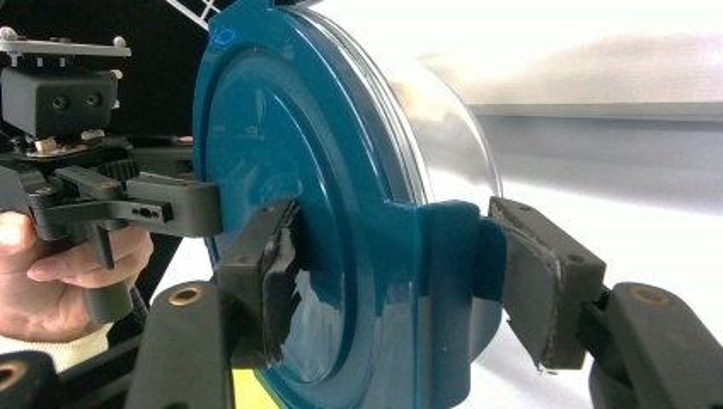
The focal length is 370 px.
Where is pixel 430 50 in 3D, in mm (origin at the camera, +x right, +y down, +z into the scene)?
(54, -120, 288)

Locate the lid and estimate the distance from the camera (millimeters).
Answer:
(275, 154), 105 millimeters

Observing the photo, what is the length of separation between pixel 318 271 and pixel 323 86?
45mm

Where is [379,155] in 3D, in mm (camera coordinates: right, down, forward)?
(4, -10, 74)

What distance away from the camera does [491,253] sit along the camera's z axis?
0.083 meters

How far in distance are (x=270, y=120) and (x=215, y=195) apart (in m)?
0.070

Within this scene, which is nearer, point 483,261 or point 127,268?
point 483,261

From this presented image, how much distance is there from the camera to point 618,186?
0.578 ft

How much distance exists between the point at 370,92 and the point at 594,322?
2.41 inches

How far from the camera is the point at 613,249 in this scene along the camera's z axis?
168 millimetres

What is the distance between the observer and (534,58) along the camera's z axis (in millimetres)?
218

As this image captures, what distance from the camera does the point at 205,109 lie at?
0.162 meters

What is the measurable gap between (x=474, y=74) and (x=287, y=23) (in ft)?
0.616

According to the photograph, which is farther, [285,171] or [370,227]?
[285,171]

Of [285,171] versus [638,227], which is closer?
[285,171]

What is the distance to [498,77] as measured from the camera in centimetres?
23.2

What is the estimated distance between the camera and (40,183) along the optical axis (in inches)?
6.23

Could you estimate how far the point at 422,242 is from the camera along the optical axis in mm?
69
